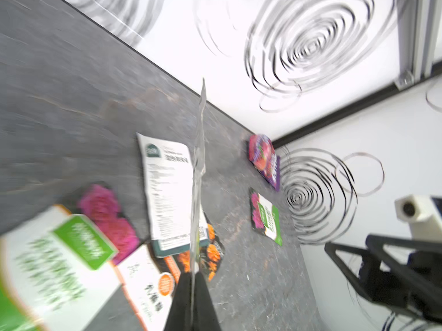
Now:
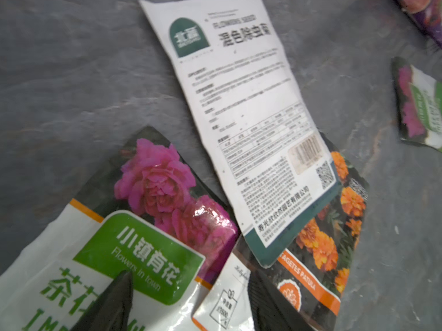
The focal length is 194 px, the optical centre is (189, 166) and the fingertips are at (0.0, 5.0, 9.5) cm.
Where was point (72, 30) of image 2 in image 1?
[108, 141]
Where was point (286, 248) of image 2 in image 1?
[172, 255]
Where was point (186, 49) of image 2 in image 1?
[150, 155]
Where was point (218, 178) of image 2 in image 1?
[147, 209]
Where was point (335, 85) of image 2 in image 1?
[218, 192]
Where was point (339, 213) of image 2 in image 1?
[205, 255]
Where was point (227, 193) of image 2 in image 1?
[150, 218]
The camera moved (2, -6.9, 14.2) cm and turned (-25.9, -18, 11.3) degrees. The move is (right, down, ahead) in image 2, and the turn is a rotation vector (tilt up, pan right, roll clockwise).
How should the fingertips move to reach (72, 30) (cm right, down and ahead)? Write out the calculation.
Match in image 1: (108, 141)
Lens distortion: small
With the camera's turn undone = (108, 141) rotated by (25.9, 18, -11.3) degrees = (154, 59)
Parallax in x = 154 - 72 = 82 px
Pixels from centre = 154 - 189 = -35 px
Depth = (focal length * move right - pixels from centre * move ahead) / parallax = (194 * 2 - (-35) * 14.2) / 82 = (388 - (-497)) / 82 = 885 / 82 = 10.8 cm
Right of the camera ≈ -6.5 cm
Down from the camera ≈ -7.1 cm
From the fingertips = (right, down, depth) - fingertips = (-6.5, -7.1, 10.8) - (0.0, 5.0, 9.5) = (-6.5, -12.1, 1.3) cm
If I closed now, would that point be between the fingertips? no
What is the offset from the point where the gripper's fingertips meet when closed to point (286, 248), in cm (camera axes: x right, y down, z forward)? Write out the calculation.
Match in image 1: (172, 255)
Lens distortion: small
With the camera's turn undone = (172, 255) rotated by (25.9, 18, -11.3) degrees = (242, 158)
Parallax in y = 158 - 248 = -90 px
Pixels from centre = 158 - 166 = -8 px
Depth = (focal length * move down - pixels from centre * move ahead) / parallax = (194 * (-6.9) - (-8) * 14.2) / (-90) = (-1338.6 - (-113.6)) / (-90) = -1225 / (-90) = 13.6 cm
Right of the camera ≈ 6.8 cm
Down from the camera ≈ 5.4 cm
From the fingertips = (right, down, depth) - fingertips = (6.8, 5.4, 13.6) - (0.0, 5.0, 9.5) = (6.8, 0.4, 4.1) cm
If I closed now, would that point be between the fingertips? no
